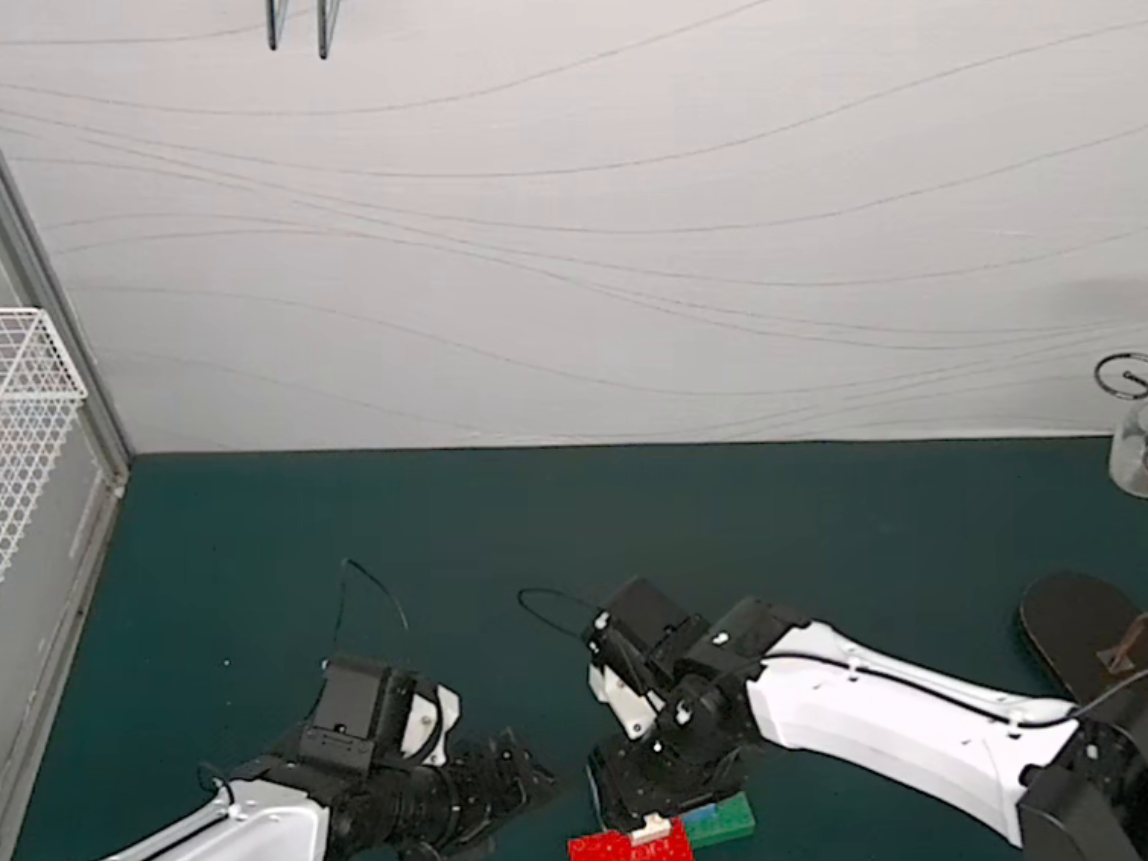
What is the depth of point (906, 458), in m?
1.224
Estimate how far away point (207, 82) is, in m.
0.939
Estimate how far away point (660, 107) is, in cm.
95.9
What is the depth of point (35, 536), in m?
0.745
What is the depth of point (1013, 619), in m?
1.089
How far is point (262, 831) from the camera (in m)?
0.596
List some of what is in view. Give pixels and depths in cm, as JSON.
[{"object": "copper jewelry stand", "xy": [1128, 670], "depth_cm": 104.1}]
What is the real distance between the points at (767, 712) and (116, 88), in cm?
76.2
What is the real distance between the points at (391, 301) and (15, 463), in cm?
44.9
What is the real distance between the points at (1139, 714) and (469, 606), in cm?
47.1
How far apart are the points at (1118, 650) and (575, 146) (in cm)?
67.7
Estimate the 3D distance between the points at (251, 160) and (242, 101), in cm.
6.0
